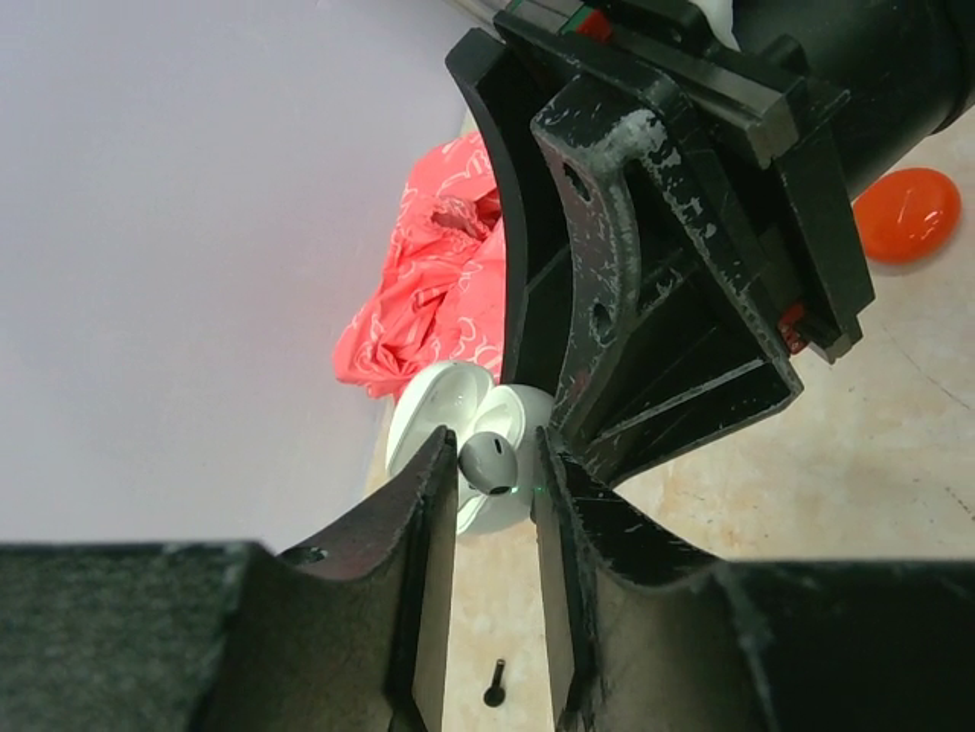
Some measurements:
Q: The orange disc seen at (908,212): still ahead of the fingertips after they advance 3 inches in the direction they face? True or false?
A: True.
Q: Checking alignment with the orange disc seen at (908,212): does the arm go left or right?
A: Right.
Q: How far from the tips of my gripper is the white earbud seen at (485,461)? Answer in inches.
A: Around 0.2 inches.
